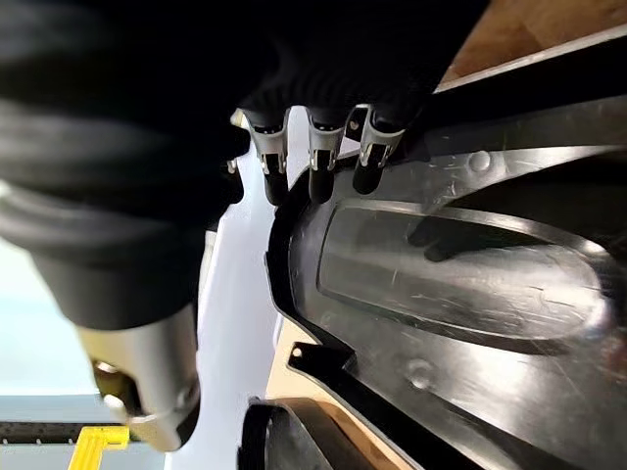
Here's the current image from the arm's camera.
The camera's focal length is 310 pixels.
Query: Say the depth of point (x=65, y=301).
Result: 6.1 centimeters
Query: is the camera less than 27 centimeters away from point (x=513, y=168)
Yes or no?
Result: yes
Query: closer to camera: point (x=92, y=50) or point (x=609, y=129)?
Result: point (x=92, y=50)
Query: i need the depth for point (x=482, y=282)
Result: 12.8 centimeters
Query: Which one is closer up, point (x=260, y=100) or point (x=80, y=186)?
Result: point (x=80, y=186)
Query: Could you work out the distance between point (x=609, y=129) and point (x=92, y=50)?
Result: 13.7 centimeters
